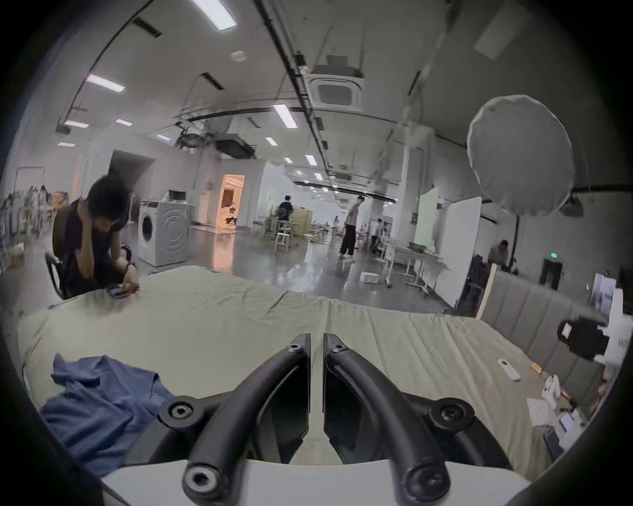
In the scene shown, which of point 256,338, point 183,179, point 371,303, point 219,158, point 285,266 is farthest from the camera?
point 219,158

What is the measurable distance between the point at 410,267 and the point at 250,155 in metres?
6.853

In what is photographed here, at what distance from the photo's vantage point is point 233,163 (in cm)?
655.9

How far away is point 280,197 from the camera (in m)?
6.989

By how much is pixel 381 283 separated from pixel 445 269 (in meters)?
1.233

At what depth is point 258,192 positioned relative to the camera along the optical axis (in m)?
6.518

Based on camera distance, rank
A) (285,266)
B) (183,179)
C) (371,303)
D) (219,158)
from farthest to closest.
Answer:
(219,158) > (183,179) > (285,266) > (371,303)

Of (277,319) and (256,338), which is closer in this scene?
(256,338)

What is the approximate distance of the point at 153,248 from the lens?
1728 millimetres

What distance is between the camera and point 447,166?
5078 mm

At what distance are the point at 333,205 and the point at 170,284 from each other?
6738 mm

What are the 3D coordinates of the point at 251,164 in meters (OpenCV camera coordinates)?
(-2.535, -3.453, 6.485)

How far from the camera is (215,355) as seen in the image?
40.8cm

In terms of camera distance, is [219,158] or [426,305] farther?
[219,158]

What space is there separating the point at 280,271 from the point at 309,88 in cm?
328.2

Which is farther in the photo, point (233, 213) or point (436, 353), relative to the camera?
point (233, 213)

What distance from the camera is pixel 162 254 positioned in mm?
1835

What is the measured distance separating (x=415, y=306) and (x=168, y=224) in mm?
3480

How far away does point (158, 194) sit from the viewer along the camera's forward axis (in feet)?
15.426

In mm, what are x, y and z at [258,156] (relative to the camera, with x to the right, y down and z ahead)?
(-2349, -3941, 6760)

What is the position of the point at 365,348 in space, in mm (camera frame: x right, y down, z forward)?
(167, 327, 583)

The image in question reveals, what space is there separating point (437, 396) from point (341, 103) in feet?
13.309

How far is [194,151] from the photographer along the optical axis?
5700 millimetres
